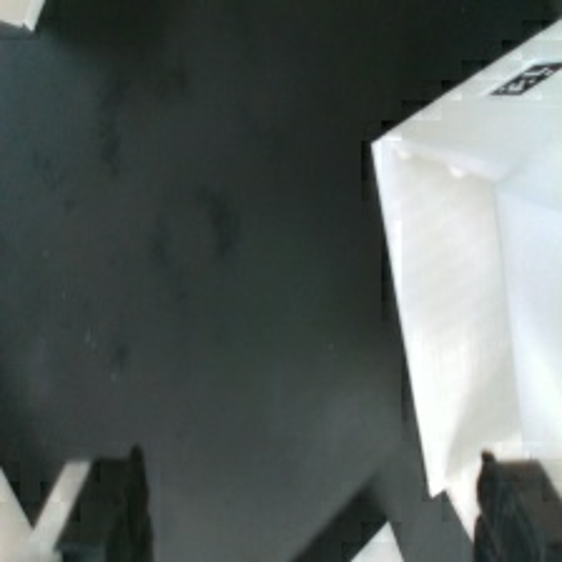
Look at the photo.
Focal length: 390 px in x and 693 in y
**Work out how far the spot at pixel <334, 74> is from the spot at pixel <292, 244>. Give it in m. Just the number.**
0.049

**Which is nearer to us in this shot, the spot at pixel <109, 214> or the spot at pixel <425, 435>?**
spot at pixel <109, 214>

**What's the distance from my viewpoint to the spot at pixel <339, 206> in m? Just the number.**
0.193

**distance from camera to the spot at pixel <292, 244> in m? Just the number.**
0.193

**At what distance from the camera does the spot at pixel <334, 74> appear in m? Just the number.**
0.184

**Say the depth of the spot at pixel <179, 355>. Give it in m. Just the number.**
0.194

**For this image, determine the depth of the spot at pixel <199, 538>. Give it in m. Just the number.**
0.208

